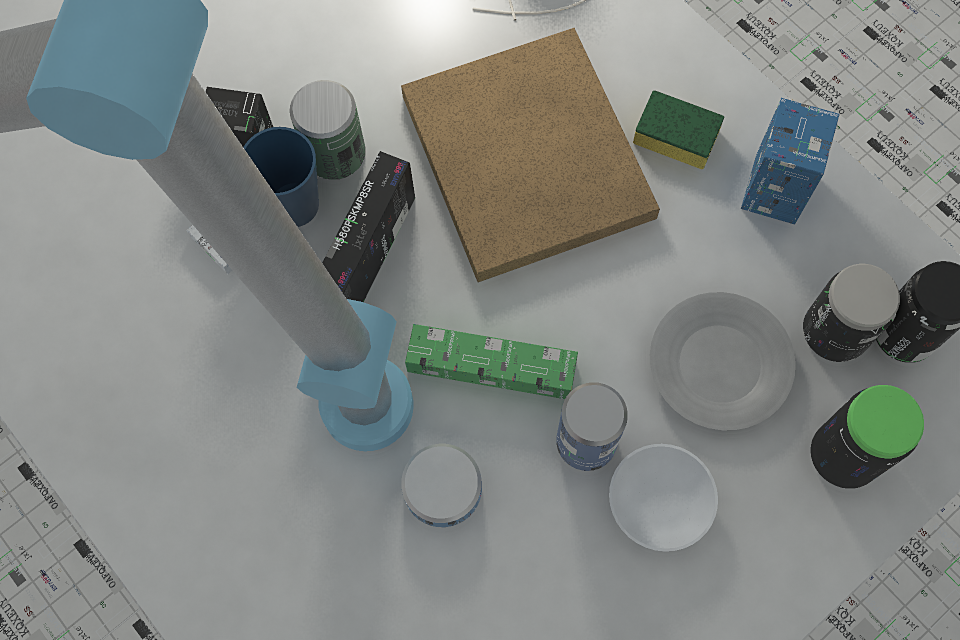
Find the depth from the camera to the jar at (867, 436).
1.13 meters
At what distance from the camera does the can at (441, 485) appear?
1.24 meters
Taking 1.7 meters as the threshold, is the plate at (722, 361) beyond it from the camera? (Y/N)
N
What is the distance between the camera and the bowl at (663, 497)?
1.26 meters
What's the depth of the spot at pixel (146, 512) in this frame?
1.27 meters
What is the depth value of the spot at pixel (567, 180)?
1.36 meters
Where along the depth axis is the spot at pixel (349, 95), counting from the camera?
1.31 meters
